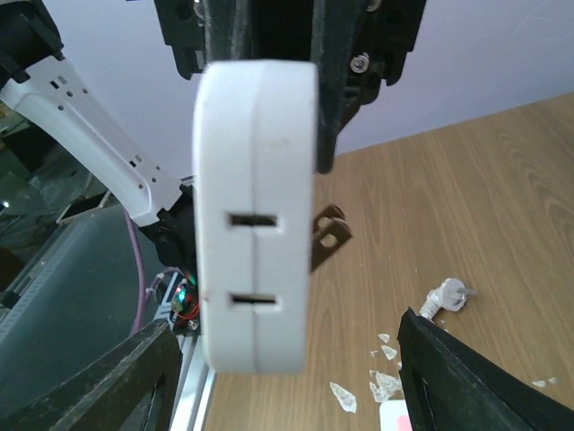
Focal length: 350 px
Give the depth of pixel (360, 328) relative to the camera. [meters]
Roughly 0.386 meters.
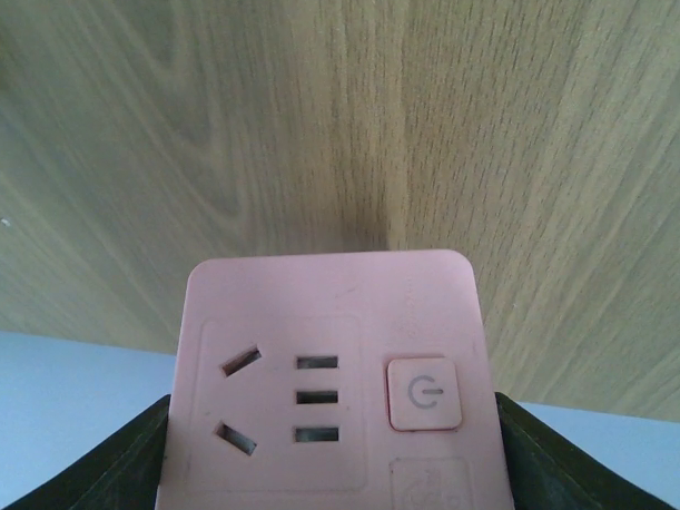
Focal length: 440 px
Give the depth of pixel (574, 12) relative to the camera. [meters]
Roughly 0.080 meters.
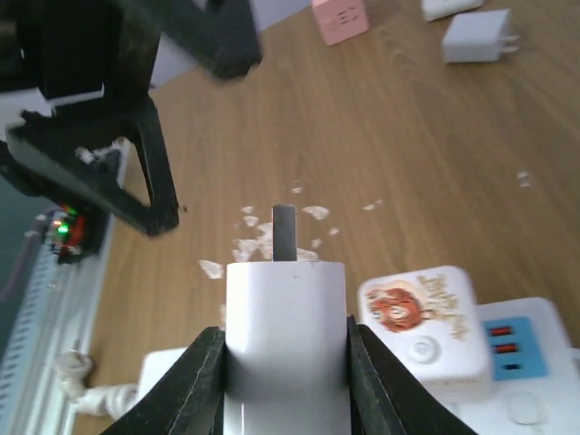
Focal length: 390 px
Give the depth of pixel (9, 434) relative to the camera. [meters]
Roughly 0.376 meters.
